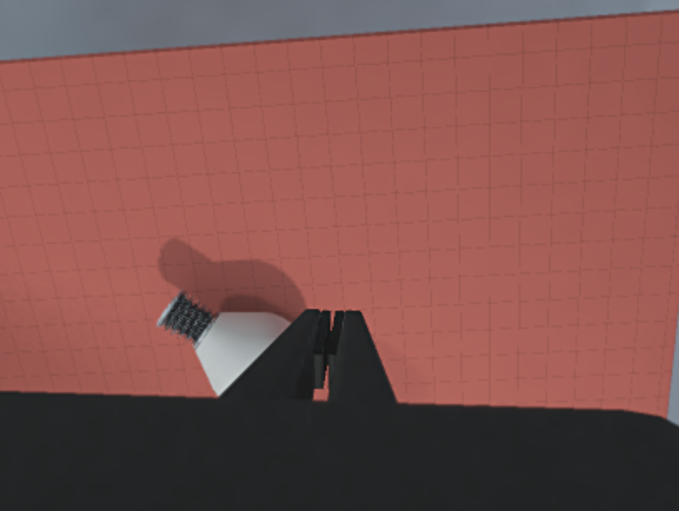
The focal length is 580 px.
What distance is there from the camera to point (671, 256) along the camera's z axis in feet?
1.077

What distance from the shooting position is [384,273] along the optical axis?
346 mm

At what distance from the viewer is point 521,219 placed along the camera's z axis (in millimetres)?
329

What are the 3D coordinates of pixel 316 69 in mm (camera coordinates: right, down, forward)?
(-12, -101, 312)

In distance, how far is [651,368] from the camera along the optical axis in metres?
0.352

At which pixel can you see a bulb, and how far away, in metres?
(222,336), 0.319 metres

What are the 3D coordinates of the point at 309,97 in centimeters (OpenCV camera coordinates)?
(-1.6, -8.6, 31.7)

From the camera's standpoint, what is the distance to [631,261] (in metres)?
0.331

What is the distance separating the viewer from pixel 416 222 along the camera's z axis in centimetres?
33.5

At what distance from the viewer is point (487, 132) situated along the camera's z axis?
0.315 m

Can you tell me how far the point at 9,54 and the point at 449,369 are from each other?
3.084ft

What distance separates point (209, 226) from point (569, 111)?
215 millimetres

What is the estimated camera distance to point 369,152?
1.064 ft

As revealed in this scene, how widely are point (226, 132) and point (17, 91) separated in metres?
0.117
